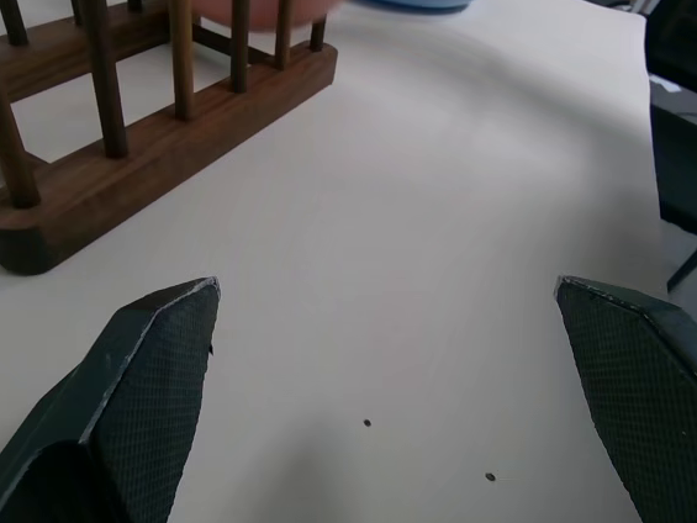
Tell me how far into the scene the surface at x=185, y=207 sits, measured from the camera. Answer: about 19.9 cm
Which is farther out, the surface at x=561, y=290 or the surface at x=405, y=49? Answer: the surface at x=405, y=49
Camera-to-surface at x=348, y=112 range? Answer: about 28.1 cm
Would you say the surface at x=25, y=37 lies more than 10 cm from where the camera is? Reply YES or NO. Answer: YES
